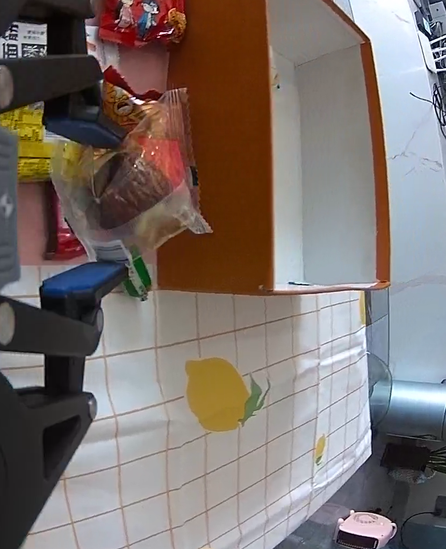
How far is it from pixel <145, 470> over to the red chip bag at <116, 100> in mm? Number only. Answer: 302
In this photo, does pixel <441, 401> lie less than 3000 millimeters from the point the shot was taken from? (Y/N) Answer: Y.
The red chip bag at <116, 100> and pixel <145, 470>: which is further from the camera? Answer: pixel <145, 470>
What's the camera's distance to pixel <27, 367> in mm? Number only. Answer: 252
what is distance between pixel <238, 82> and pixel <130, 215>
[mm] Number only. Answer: 188
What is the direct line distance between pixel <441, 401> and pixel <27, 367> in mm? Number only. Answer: 1596
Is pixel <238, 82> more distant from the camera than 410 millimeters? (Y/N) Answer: N.
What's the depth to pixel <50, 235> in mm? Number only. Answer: 263
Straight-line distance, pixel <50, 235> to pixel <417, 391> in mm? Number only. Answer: 1644
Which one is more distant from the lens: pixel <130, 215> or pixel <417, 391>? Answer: pixel <417, 391>
